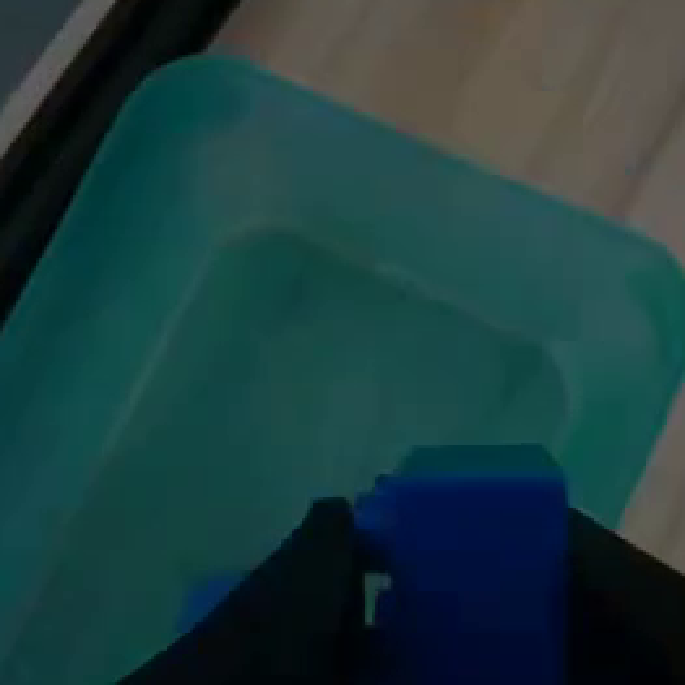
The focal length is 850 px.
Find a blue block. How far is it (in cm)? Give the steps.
Location: (464, 511)
Opposite edges: (384, 604), (563, 604)
Size in pixels = 563 − 384 = 179 px
True size ≈ 1.9 cm
Depth = focal length × true size ÷ size in pixels = 850 × 1.9 ÷ 179 = 9.0 cm
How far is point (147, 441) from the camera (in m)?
0.224
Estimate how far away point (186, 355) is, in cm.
22.8
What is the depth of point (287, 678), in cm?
6.3
